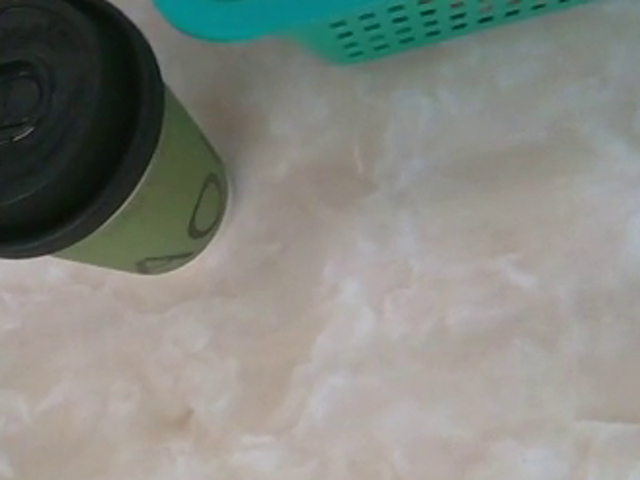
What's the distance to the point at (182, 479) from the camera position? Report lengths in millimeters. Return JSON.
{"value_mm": 310}
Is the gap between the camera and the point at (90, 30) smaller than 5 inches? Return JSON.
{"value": false}
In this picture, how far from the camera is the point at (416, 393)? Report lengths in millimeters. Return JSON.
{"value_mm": 296}
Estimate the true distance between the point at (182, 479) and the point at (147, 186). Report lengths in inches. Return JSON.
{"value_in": 5.2}
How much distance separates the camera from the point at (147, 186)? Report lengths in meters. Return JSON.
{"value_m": 0.239}
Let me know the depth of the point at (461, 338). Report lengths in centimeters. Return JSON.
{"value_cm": 29.7}
